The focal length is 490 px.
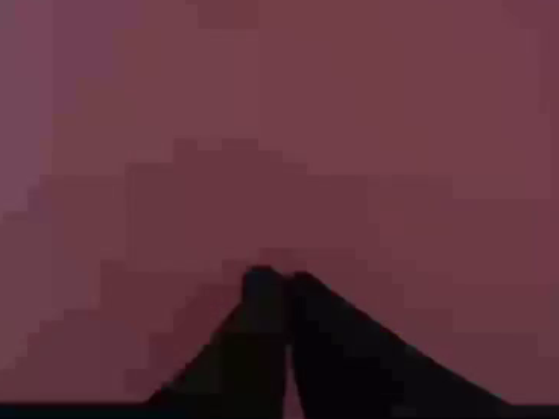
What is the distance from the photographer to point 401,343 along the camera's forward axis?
7.2cm

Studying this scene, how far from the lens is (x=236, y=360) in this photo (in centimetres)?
6.6

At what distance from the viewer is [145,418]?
0.03 metres

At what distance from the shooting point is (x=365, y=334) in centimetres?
7.6

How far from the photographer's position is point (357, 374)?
6.6 centimetres

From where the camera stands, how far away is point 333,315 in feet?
0.27

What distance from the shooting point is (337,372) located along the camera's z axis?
0.07 m

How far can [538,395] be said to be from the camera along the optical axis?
0.12 meters
